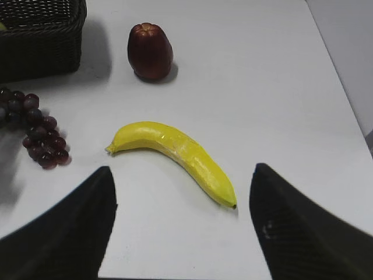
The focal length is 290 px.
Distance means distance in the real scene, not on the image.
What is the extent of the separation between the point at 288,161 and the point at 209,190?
0.358 feet

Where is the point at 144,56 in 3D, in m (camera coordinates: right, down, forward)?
(-0.059, -0.100, 0.394)

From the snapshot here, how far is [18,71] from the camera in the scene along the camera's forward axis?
0.414 meters

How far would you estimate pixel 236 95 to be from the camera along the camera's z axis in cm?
41.0

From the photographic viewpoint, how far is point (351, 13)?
0.422 metres

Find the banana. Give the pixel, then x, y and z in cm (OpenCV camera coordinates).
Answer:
(175, 158), at (-1.4, 3.3, 32.9)

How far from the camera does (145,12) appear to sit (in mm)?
538

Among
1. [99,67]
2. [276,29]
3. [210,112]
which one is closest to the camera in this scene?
[210,112]

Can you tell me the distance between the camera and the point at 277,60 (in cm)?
45.5

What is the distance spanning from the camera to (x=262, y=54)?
463 mm

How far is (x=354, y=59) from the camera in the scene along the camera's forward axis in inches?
15.99

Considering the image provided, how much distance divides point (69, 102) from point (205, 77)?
0.202m

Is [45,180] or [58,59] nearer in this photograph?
[45,180]

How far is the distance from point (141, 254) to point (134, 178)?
0.085m

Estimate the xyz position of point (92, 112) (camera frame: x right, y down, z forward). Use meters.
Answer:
(-0.132, -0.023, 0.398)

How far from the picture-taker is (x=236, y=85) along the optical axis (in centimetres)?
42.3

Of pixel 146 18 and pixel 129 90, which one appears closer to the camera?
pixel 129 90

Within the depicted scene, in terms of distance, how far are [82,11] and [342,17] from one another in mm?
383
